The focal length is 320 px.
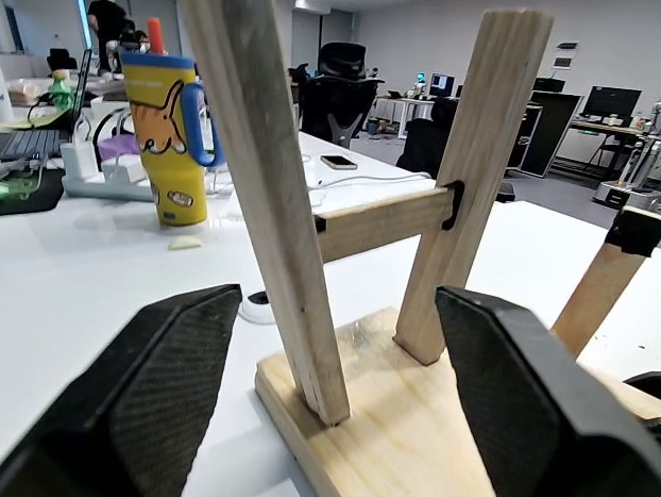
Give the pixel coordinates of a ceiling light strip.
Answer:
(311,1)

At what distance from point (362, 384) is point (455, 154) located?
157mm

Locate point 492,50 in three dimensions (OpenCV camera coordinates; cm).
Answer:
(8.9, -10.8, 18.4)

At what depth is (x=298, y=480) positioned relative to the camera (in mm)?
176

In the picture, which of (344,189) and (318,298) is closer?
(318,298)

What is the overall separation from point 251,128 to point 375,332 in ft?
0.65

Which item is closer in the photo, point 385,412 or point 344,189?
point 385,412

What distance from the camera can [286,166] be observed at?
0.11 m

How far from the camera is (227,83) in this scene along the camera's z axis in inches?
3.86

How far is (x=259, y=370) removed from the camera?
0.703 feet

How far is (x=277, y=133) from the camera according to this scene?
0.11 metres

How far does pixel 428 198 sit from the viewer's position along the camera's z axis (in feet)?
0.59

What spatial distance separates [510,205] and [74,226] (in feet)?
2.52

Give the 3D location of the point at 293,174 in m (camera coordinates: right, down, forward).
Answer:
(-0.013, -0.026, 0.113)

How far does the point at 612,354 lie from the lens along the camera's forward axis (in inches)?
11.51

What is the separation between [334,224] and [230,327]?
0.236 ft

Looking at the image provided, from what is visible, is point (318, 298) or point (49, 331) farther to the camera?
point (49, 331)

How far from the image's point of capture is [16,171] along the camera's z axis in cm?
62.5
